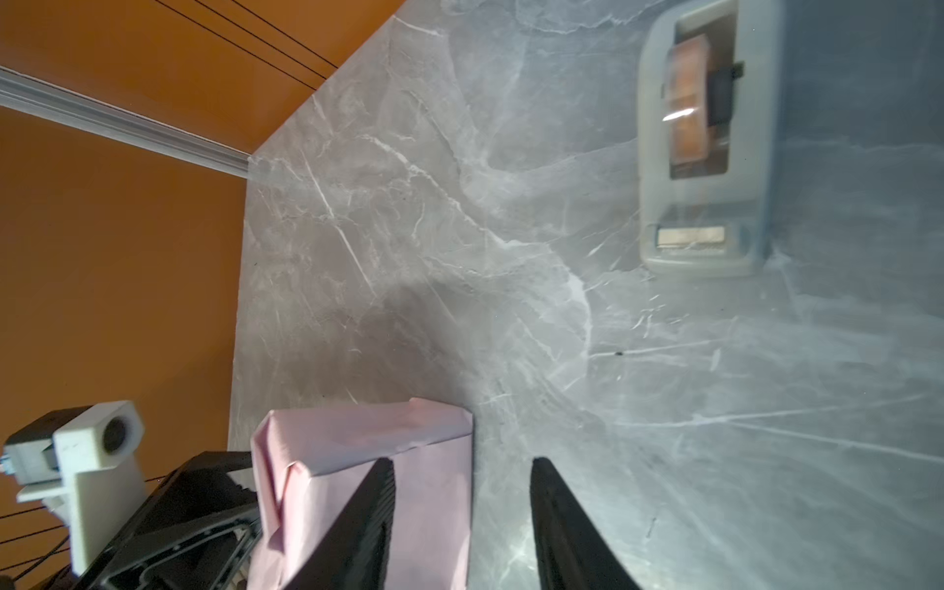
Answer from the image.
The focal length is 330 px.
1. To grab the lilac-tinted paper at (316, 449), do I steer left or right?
Left
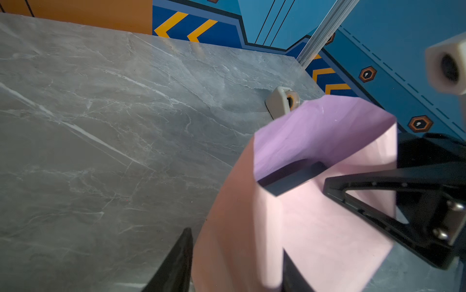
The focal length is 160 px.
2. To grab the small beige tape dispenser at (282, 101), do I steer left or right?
Right
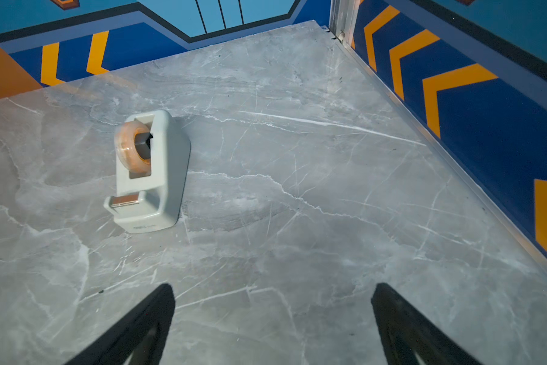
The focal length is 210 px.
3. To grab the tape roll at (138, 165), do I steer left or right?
Left
